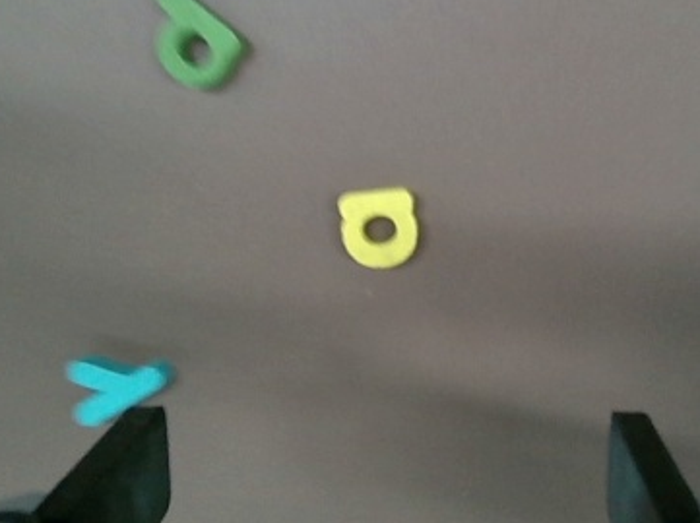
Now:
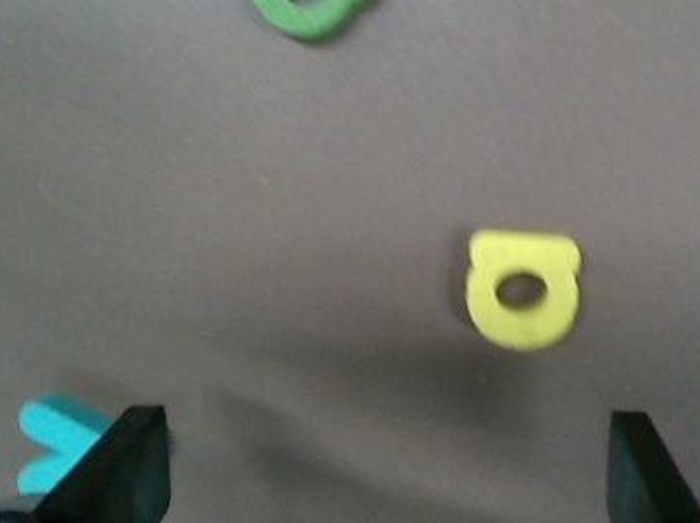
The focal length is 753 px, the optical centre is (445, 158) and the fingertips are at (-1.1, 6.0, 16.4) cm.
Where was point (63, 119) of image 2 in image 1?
[55, 168]
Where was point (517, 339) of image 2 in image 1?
[382, 261]
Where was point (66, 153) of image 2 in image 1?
[63, 191]
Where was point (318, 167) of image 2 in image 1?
[232, 171]
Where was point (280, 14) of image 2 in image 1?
[183, 74]
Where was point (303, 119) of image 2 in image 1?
[215, 141]
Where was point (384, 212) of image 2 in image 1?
[281, 193]
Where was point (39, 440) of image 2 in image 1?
[87, 386]
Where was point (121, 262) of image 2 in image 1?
[116, 259]
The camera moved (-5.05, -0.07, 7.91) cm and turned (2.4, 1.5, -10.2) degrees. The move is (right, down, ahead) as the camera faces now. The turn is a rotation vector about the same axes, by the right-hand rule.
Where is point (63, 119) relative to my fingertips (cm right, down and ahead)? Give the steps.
In image 1: (55, 168)
Lens distortion: small
With the camera's turn undone = (55, 168) rotated by (-2.4, -1.5, 10.2) degrees = (32, 128)
Disparity in x = 32 − 63 = -31 px
Pixels from centre = 32 − 445 = -413 px
Depth = (focal length × move right − pixels from centre × move ahead) / disparity = (753 × (-5.05) − (-413) × 7.91) / (-31) = (-3802.65 − (-3266.83)) / (-31) = -535.82 / (-31) = 17.3 cm
Right of the camera = (x − centre x) × depth / focal length = (63 − 445) × 17.3 / 753 = -8.8 cm
Down from the camera = (y − centre y) × depth / focal length = (119 − 158) × 17.3 / 753 = -0.9 cm
Offset = (right, down, depth) − fingertips = (-8.8, -0.9, 17.3) − (-1.1, 6.0, 16.4) = (-7.7, -6.9, 0.9) cm
Between the fingers? no
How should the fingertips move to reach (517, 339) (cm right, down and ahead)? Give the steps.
In image 1: (382, 261)
Lens distortion: small
With the camera's turn undone = (382, 261) rotated by (-2.4, -1.5, 10.2) degrees = (341, 279)
Disparity in x = 341 − 517 = -176 px
Pixels from centre = 341 − 445 = -104 px
Depth = (focal length × move right − pixels from centre × move ahead) / disparity = (753 × (-5.05) − (-104) × 7.91) / (-176) = (-3802.65 − (-822.64)) / (-176) = -2980.01 / (-176) = 16.9 cm
Right of the camera = (x − centre x) × depth / focal length = (517 − 445) × 16.9 / 753 = 1.6 cm
Down from the camera = (y − centre y) × depth / focal length = (339 − 158) × 16.9 / 753 = 4.1 cm
Offset = (right, down, depth) − fingertips = (1.6, 4.1, 16.9) − (-1.1, 6.0, 16.4) = (2.7, -1.9, 0.5) cm
Between the fingers? maybe
